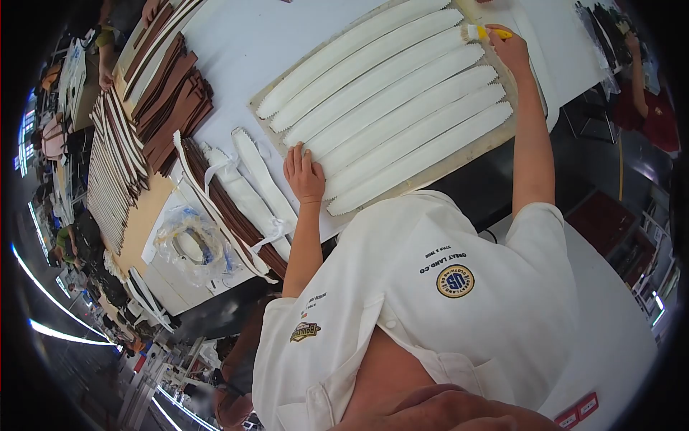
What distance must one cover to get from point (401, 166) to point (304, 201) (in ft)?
0.840

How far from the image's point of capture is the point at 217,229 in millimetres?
619

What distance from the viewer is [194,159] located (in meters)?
0.499

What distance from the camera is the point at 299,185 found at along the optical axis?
53.4cm

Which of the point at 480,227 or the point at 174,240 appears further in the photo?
the point at 480,227

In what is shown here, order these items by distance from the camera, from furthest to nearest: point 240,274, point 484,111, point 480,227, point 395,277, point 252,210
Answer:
1. point 480,227
2. point 240,274
3. point 252,210
4. point 484,111
5. point 395,277

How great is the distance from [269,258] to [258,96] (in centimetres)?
46.1

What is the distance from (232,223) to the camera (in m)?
0.578

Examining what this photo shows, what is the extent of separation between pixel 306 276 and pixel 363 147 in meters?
0.322

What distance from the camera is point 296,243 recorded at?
49.5cm

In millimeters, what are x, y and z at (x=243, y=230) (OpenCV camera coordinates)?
(-311, 65, 594)

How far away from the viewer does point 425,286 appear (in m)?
0.219

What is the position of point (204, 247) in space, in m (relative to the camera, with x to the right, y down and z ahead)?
(-0.520, 0.140, 0.658)

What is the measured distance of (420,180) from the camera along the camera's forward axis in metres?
0.540

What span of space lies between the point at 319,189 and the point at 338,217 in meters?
0.103

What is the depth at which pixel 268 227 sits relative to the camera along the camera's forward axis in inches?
24.08

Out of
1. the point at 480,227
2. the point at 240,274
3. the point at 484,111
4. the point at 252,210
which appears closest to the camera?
the point at 484,111

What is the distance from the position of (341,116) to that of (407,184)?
23.3 cm

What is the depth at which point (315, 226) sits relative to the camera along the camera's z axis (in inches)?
21.20

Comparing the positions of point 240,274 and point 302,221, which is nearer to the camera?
point 302,221

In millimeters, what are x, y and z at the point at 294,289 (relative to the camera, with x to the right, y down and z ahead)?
(-111, 161, 414)

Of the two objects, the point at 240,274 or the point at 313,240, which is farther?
the point at 240,274

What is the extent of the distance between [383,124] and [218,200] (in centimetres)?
48.9
